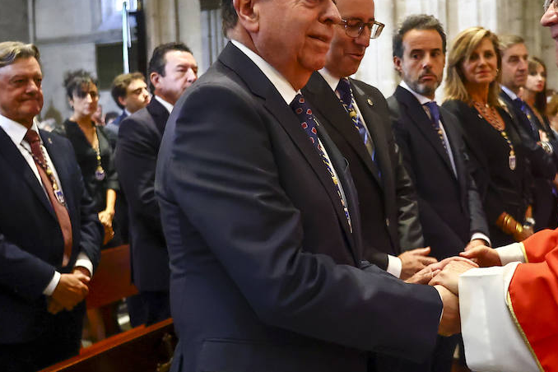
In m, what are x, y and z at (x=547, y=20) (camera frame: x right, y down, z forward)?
(0.65, -0.41, 1.78)

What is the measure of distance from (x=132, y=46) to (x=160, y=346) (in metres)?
15.1

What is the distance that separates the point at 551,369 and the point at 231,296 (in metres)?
0.65

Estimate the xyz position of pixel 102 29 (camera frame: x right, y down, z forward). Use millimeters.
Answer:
(-4184, -3784, 19001)

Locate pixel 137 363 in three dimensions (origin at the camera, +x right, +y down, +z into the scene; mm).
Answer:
(-463, 592, 2665)

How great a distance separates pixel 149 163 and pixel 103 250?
1200 mm

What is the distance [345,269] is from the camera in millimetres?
1458

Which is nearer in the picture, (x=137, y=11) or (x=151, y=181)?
(x=151, y=181)

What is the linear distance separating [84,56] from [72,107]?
13387 mm

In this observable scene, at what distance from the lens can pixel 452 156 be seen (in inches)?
133

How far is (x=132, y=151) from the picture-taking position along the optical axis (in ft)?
12.4

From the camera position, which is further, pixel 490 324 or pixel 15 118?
pixel 15 118

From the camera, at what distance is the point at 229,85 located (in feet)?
4.88

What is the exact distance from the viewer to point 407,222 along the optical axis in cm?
297

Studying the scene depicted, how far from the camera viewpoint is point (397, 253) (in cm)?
256

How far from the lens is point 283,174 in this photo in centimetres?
152

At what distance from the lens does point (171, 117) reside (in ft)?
5.05

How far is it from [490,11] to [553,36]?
4.03 meters

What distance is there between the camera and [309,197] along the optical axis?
153 centimetres

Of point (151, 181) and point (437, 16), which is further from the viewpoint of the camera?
point (437, 16)

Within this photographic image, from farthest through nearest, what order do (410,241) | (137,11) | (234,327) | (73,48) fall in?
1. (73,48)
2. (137,11)
3. (410,241)
4. (234,327)

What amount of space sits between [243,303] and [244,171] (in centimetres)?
26

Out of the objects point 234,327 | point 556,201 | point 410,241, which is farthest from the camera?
point 556,201
